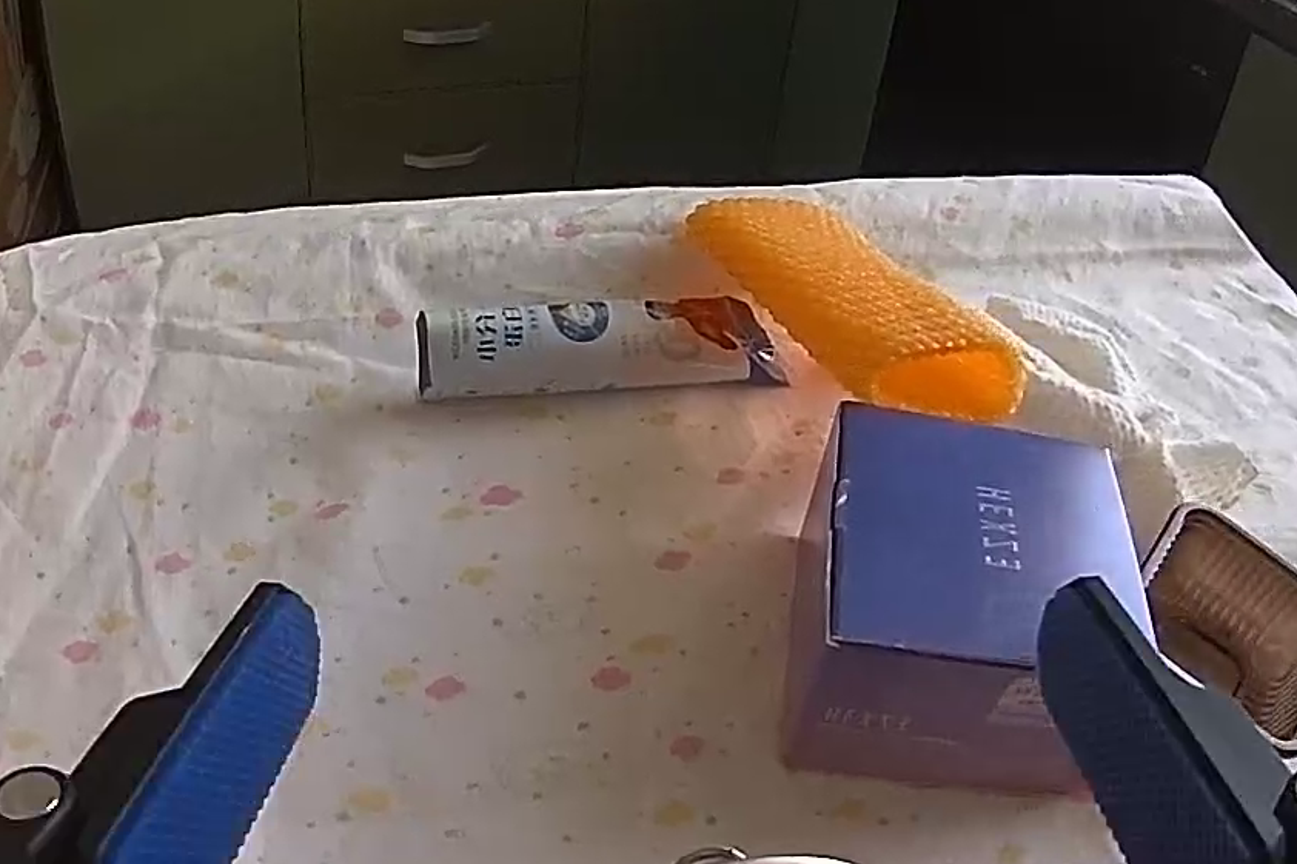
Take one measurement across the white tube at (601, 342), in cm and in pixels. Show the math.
True span ~ 3.0 cm
Edges: (599, 298), (604, 393)
Apparent span = sqrt((604 - 599)**2 + (393 - 298)**2) = 95 px
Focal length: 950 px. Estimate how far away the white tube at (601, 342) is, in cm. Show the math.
Distance = focal length * true span / apparent span = 950 * 3.0 / 95 = 30.0 cm
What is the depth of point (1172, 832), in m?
0.070
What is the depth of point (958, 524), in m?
0.203
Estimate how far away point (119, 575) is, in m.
0.221
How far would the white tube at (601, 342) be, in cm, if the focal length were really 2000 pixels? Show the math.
Distance = focal length * true span / apparent span = 2000 * 3.0 / 95 = 63.2 cm
